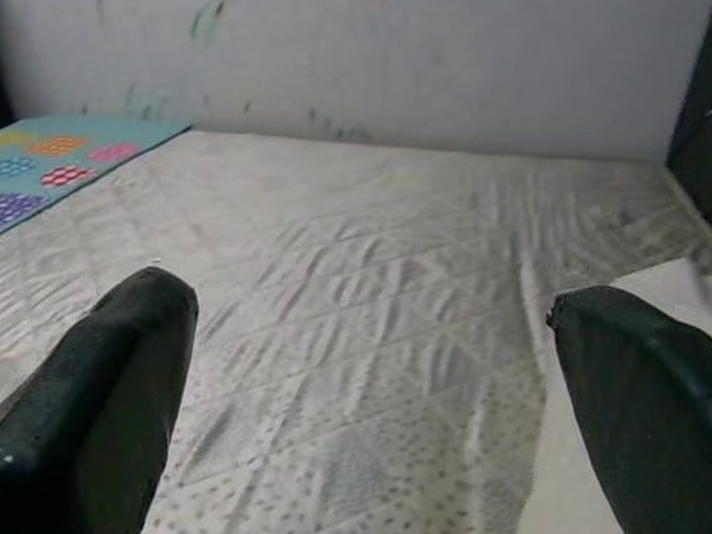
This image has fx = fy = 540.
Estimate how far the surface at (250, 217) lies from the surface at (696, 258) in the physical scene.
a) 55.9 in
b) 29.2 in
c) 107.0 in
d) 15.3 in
b
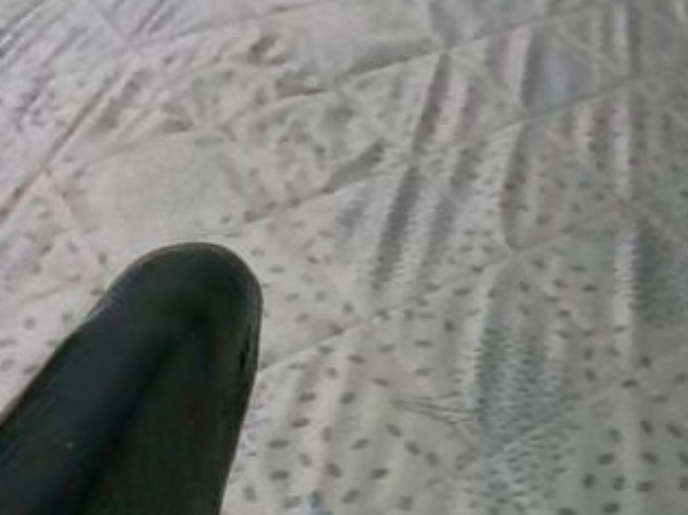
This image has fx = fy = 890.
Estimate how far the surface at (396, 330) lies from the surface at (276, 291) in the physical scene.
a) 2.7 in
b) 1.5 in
a
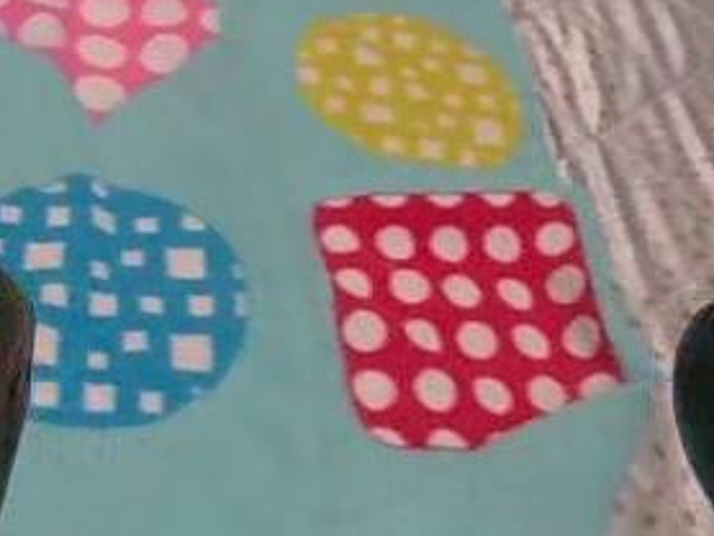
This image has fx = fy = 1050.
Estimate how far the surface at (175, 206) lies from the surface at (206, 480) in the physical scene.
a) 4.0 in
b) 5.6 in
b
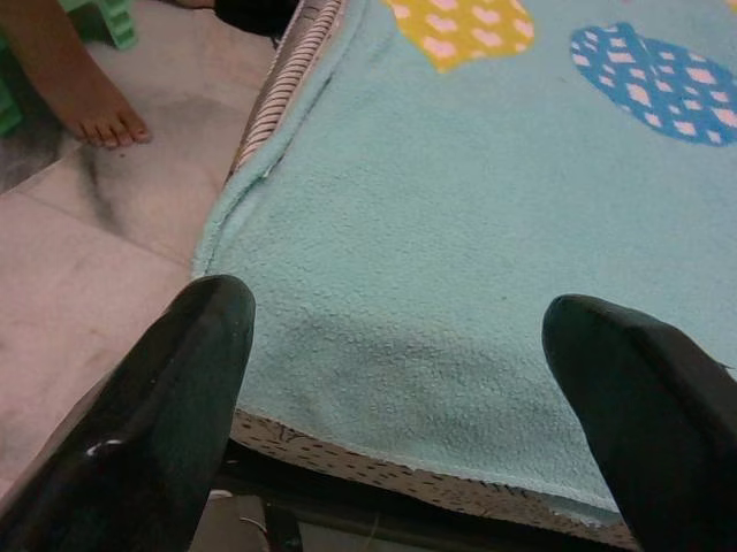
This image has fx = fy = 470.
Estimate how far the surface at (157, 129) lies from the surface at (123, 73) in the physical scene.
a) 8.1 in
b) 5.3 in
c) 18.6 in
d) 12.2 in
b
